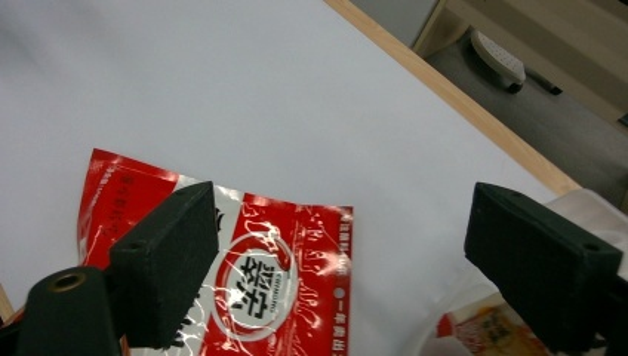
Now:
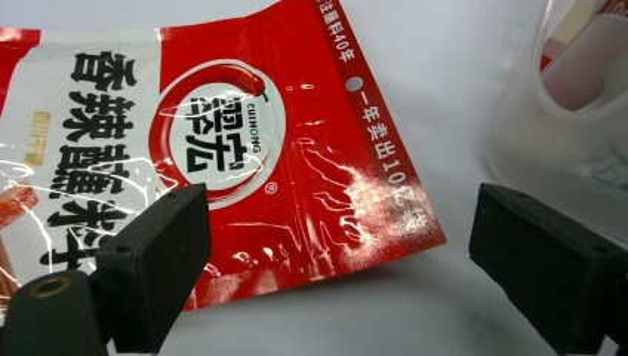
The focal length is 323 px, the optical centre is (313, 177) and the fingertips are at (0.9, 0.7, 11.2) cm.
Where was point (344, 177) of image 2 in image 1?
[311, 353]
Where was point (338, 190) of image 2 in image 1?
out of view
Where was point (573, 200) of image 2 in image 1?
out of view
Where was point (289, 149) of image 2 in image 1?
[291, 319]
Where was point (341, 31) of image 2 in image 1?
[345, 251]
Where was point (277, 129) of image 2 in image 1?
[288, 302]
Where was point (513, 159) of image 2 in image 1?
out of view
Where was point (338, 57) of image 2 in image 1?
[337, 269]
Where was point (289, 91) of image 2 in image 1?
[303, 278]
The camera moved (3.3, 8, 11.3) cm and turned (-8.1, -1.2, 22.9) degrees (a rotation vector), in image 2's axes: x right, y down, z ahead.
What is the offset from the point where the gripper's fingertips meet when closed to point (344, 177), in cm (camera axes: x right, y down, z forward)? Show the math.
Same point in image 1: (311, 353)
Lens distortion: small
Without the rotation = (311, 353) rotated by (8.1, 1.2, -22.9) degrees = (373, 286)
Disparity in y = 286 − 177 = 109 px
Pixels from centre = 286 − 177 = 109 px
Depth = (focal length × move down − pixels from centre × move ahead) / disparity = (323 × 8 − 109 × 11.3) / 109 = (2584 − 1231.7) / 109 = 1352.3 / 109 = 12.4 cm
Right of the camera = (x − centre x) × depth / focal length = (344 − 313) × 12.4 / 323 = 1.2 cm
Down from the camera = (y − centre y) × depth / focal length = (177 − 177) × 12.4 / 323 = 0.0 cm
Offset = (right, down, depth) − fingertips = (1.2, 0.0, 12.4) − (0.9, 0.7, 11.2) = (0.3, -0.7, 1.2) cm
Between the fingers? maybe
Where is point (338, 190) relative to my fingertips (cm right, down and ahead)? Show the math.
Same point in image 1: out of view, so can't triangulate
Depth ≈ 12.3 cm
Right of the camera = (x − centre x) × depth / focal length = (338 − 313) × 12.3 / 323 = 1.0 cm
Down from the camera = (y − centre y) × depth / focal length = (190 − 177) × 12.3 / 323 = 0.5 cm
Offset = (right, down, depth) − fingertips = (1.0, 0.5, 12.3) − (0.9, 0.7, 11.2) = (0.1, -0.2, 1.1) cm
Between the fingers? maybe
